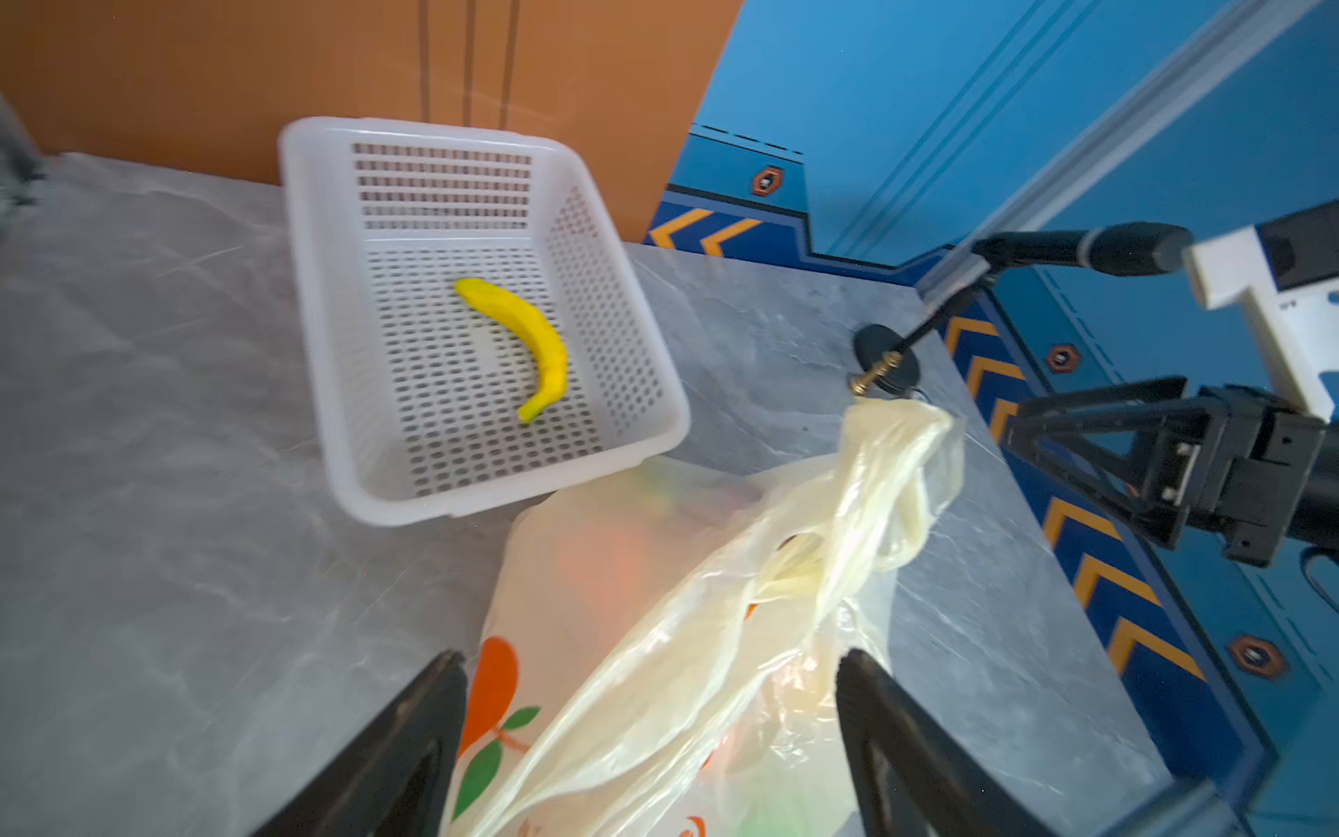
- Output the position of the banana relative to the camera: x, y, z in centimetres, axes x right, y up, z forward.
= (-16.3, 10.2, 46.3)
